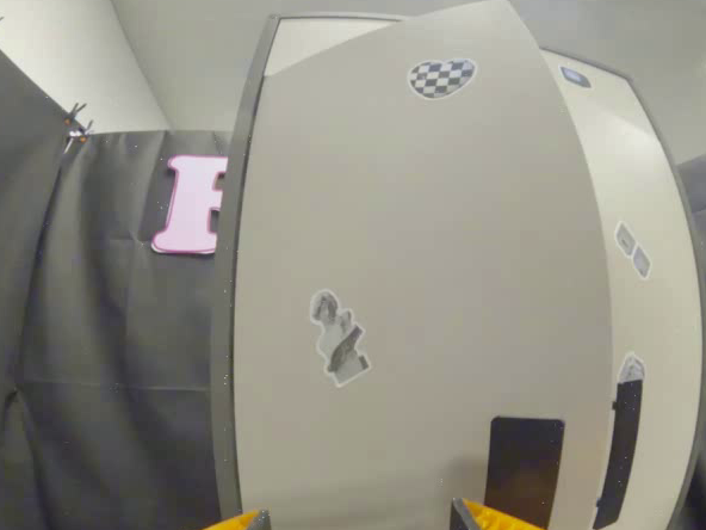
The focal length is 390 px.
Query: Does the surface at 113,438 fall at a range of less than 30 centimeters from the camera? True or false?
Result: false
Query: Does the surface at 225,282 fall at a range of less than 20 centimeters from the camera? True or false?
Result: false
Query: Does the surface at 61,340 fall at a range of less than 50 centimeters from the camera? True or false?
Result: false
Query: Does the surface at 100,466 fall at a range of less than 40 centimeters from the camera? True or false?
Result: false
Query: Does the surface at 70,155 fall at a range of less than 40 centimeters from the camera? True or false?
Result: false
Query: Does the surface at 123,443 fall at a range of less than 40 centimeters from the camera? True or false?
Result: false
